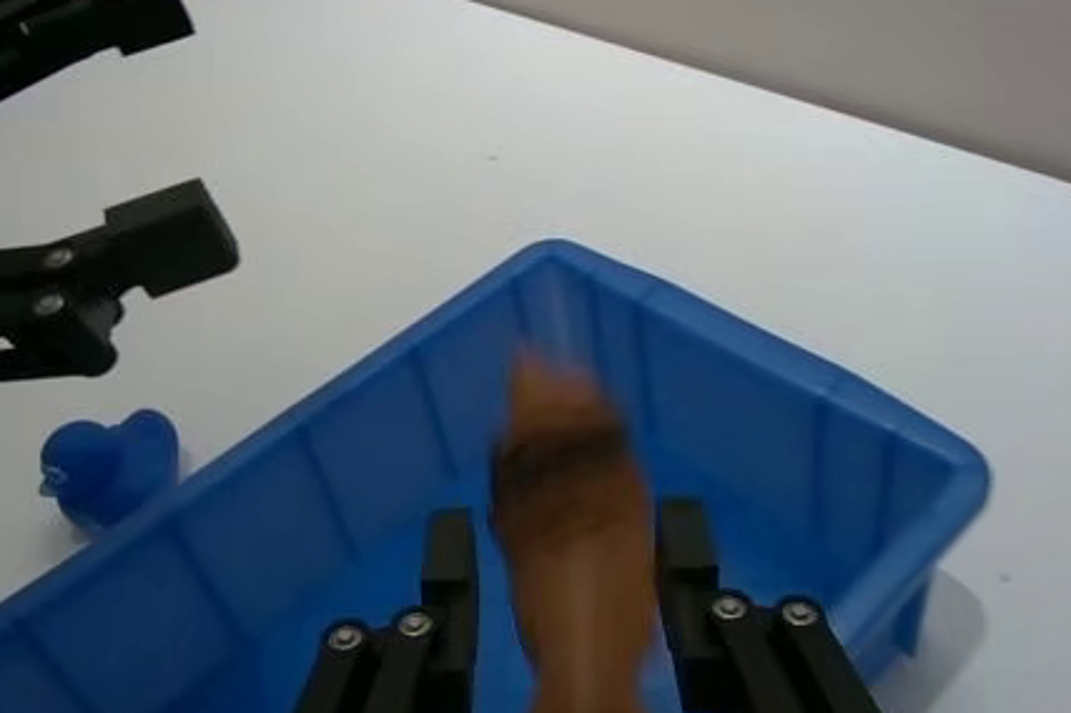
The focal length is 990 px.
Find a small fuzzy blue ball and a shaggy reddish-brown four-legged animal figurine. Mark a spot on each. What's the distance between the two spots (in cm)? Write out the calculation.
Small fuzzy blue ball: pixel (111, 468), depth: about 36.9 cm
Shaggy reddish-brown four-legged animal figurine: pixel (568, 513), depth: about 16.8 cm
Difference across the image: about 16.7 cm
Depth difference = 36.9 - 16.8 = 20.1 cm
Total distance = sqrt(difference across the image^2 + depth difference^2) = sqrt(16.7^2 + 20.1^2) = 26.1 cm
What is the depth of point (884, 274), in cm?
43.3
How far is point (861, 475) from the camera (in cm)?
29.4
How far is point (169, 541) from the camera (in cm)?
29.5
